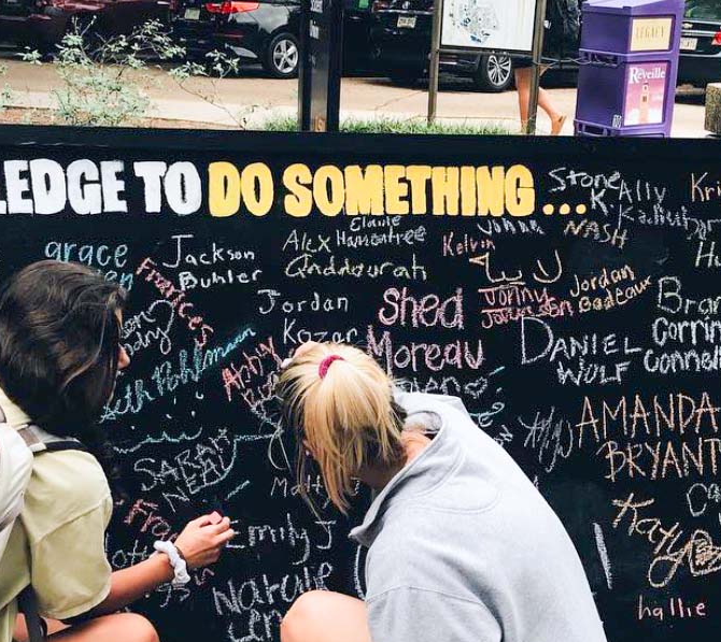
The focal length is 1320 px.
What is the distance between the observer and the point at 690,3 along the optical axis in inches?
805

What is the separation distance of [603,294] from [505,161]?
1.41 ft

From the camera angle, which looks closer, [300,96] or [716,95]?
[300,96]

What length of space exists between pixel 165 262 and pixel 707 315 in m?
1.41

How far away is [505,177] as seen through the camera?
11.0 feet

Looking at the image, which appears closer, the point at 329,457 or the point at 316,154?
the point at 329,457

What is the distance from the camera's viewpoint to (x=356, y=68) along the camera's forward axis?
737 inches

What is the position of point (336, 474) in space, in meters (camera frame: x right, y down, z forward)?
(-0.05, 0.30, 2.62)

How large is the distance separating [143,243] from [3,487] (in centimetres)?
96

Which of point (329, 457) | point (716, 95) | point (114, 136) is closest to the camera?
point (329, 457)

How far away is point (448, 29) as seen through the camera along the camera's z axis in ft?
37.8

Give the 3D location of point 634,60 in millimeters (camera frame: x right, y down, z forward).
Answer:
(2031, -1930, 9814)

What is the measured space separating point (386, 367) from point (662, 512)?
0.84 m

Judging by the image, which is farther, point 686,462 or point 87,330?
point 686,462

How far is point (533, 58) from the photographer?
1115 centimetres

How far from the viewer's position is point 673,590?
347 centimetres

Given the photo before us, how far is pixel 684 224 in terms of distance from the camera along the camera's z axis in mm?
3439

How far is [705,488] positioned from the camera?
3.48m

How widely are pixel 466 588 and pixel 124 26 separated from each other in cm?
1885

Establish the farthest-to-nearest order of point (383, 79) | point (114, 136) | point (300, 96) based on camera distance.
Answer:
point (383, 79), point (300, 96), point (114, 136)

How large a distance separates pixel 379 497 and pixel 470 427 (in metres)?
0.27

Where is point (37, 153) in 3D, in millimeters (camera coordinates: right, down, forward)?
(-746, -387, 3154)

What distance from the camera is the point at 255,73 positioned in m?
19.2
